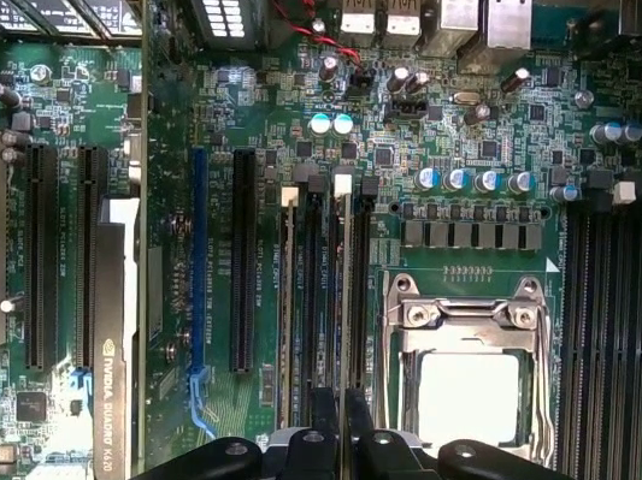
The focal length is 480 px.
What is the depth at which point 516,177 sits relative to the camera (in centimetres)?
20.2

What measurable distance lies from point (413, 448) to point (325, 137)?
0.131 metres

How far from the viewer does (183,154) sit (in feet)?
0.538

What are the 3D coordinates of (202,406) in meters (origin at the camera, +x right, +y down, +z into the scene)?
(-0.049, 0.069, 0.193)

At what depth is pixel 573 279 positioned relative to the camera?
205mm

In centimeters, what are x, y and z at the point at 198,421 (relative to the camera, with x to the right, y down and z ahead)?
(-4.8, 7.1, 18.0)

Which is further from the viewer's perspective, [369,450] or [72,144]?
[72,144]

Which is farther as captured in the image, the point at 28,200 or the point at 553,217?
the point at 553,217

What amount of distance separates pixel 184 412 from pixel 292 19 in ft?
0.519

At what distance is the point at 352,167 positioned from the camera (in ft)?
0.653

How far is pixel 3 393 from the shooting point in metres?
0.187

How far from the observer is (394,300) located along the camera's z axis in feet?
0.658

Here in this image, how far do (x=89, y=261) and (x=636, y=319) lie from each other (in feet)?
0.767

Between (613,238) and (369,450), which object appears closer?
(369,450)

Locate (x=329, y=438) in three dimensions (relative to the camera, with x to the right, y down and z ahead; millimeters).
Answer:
(2, 47, 110)

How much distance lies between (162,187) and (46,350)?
0.098 m

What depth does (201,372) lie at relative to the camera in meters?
0.189

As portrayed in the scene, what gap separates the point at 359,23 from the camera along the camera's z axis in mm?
186

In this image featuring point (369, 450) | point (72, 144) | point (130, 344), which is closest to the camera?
point (369, 450)

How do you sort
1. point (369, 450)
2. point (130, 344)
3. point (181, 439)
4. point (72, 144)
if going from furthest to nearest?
point (72, 144), point (181, 439), point (130, 344), point (369, 450)

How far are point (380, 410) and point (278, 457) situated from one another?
103mm

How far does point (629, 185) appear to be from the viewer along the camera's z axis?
19.4cm

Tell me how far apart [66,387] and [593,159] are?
245 millimetres
